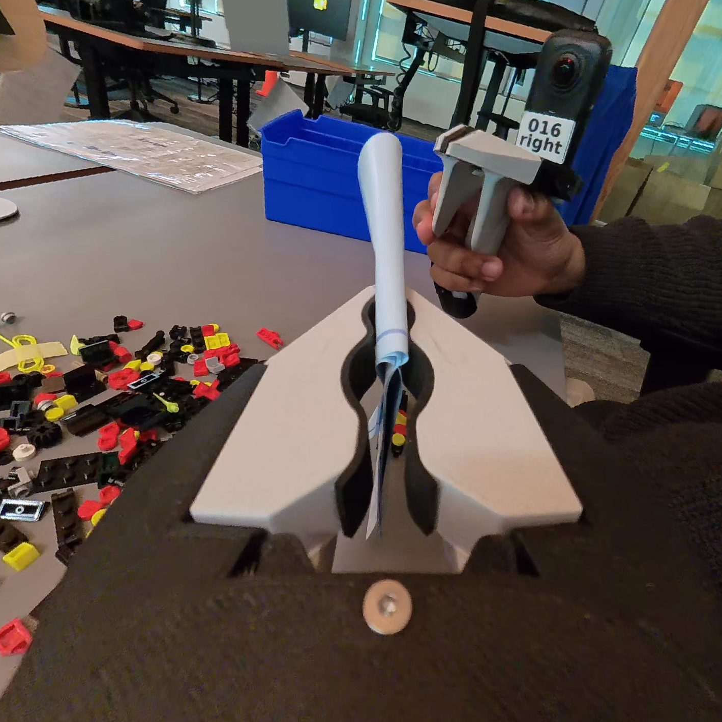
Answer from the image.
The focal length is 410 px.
depth of the spot at x=682, y=46
(in cm) Answer in JSON. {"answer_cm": 189.8}
Which object, the spot at x=302, y=257 or the spot at x=12, y=88, has more distance to the camera? Answer in JSON. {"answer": "spot at x=12, y=88"}
Compute the depth of the spot at x=684, y=171 in camera coordinates. (in cm) Answer in JSON. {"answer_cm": 350.9}
